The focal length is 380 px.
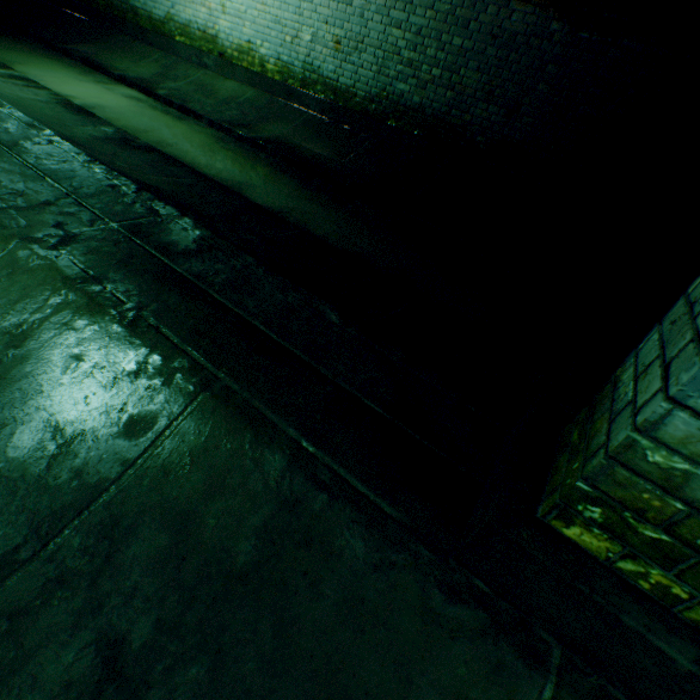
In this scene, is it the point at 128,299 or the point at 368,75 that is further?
the point at 368,75

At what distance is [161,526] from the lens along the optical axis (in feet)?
3.80

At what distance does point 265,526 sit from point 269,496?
8cm

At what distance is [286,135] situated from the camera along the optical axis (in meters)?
5.77

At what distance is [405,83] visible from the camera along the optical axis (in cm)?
530

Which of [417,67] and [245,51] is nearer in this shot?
[417,67]

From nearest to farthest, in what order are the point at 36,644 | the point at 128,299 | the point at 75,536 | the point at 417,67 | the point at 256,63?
1. the point at 36,644
2. the point at 75,536
3. the point at 128,299
4. the point at 417,67
5. the point at 256,63

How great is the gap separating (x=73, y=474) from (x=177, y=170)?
3.44 meters

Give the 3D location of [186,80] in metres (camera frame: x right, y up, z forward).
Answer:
(-2.95, 4.87, 6.76)

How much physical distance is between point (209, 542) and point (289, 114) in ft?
22.0

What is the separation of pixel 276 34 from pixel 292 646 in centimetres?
785

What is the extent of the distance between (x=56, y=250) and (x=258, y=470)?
57.0 inches

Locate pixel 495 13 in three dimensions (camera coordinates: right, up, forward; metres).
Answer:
(1.73, 4.01, 4.42)

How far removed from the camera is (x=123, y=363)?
4.65 ft

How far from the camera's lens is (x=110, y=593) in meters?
1.07

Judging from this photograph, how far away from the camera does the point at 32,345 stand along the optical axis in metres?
1.48

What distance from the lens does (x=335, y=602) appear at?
1047 mm

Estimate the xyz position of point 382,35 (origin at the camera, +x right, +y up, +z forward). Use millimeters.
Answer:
(457, 4405, 5200)

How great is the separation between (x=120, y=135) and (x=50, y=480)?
14.1 feet

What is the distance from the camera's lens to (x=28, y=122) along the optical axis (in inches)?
112

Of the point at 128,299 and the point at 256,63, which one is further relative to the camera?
the point at 256,63

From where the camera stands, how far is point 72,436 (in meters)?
1.30

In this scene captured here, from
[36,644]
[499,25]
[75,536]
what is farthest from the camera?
[499,25]
